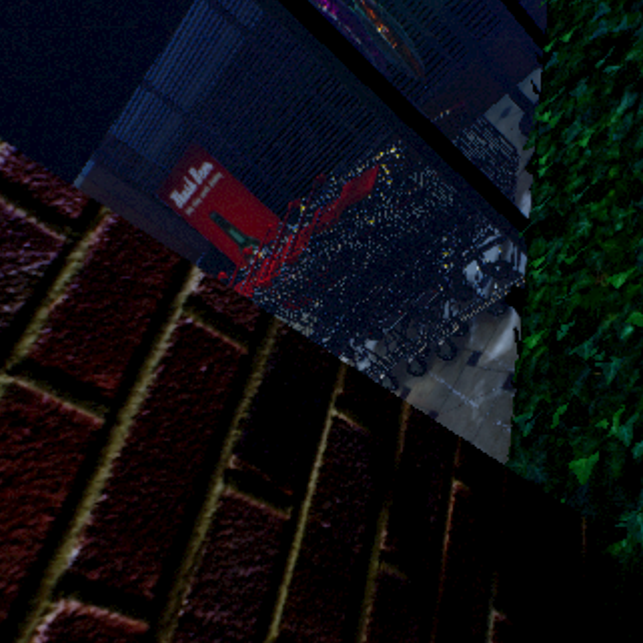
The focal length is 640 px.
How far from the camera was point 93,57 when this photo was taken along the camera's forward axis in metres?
1.66

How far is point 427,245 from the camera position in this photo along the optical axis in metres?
3.58

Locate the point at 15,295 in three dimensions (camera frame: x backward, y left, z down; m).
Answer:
(-0.68, 0.29, -0.02)

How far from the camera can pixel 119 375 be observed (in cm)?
70

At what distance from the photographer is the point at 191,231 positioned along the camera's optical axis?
7568 millimetres

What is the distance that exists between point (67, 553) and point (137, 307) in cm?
27

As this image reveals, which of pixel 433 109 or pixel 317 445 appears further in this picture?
pixel 433 109

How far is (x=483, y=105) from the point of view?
562 cm

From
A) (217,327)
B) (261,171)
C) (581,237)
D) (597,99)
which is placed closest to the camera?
(217,327)

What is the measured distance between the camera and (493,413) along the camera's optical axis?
129 inches

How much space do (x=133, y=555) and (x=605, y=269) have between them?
4.15 ft

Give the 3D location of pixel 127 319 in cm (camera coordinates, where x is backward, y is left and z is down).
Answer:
(-74, 20, 1)

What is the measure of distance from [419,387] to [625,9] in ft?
7.93

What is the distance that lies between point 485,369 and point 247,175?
388cm

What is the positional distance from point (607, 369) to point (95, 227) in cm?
99

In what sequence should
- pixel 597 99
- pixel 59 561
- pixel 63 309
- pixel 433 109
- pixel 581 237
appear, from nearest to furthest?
pixel 59 561, pixel 63 309, pixel 581 237, pixel 597 99, pixel 433 109

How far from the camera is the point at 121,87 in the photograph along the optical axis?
5.51 feet

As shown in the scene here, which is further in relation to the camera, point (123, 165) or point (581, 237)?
point (123, 165)

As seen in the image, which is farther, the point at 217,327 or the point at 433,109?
the point at 433,109

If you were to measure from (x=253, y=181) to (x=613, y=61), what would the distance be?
5.43 metres

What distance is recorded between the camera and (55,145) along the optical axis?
151 cm

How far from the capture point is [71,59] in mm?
1622

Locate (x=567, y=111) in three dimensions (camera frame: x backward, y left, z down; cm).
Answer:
(-206, -79, -65)
